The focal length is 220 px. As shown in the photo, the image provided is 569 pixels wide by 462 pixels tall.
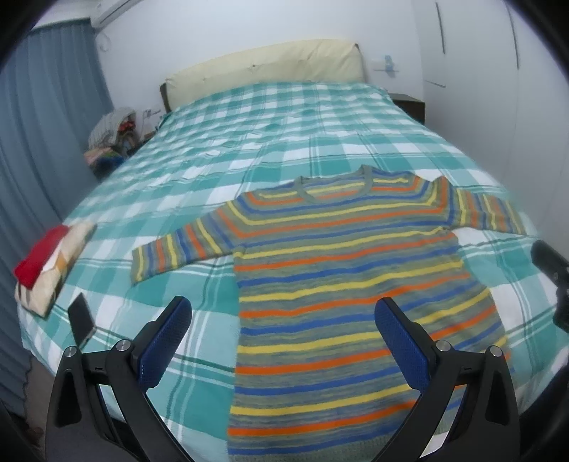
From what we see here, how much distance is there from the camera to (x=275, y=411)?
0.18 m

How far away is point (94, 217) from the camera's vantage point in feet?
2.08

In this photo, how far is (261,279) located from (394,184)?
337mm

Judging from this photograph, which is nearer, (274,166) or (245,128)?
(274,166)

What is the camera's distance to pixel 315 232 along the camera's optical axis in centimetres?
36.8

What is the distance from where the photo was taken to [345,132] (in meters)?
0.69

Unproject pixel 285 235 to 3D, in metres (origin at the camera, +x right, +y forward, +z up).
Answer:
(0.006, 0.375, 0.000)

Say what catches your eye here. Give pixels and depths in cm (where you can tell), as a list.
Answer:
- phone [82, 316]
- small striped sweater [341, 270]: 30.2 cm
- bed [270, 138]: 78.5 cm
- cream headboard [270, 67]: 126.7 cm

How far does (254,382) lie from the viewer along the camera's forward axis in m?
0.21

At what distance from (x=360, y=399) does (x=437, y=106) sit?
79.06 inches

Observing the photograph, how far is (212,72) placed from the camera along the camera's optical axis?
4.294 feet

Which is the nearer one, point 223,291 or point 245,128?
point 223,291

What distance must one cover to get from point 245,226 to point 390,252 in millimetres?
260

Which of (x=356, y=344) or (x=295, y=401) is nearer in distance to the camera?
(x=295, y=401)

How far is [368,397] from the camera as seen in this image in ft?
0.56

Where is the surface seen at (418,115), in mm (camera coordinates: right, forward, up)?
(1020, 1236, 903)

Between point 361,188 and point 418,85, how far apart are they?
184.2 cm

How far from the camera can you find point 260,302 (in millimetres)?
288
